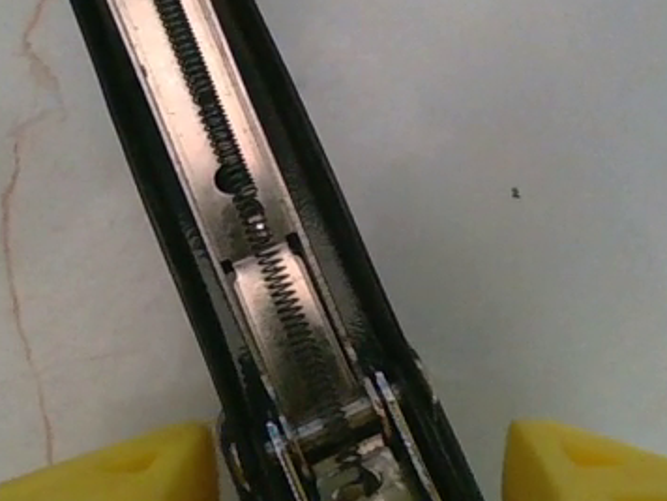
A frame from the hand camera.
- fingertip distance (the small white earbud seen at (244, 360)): no small white earbud in view
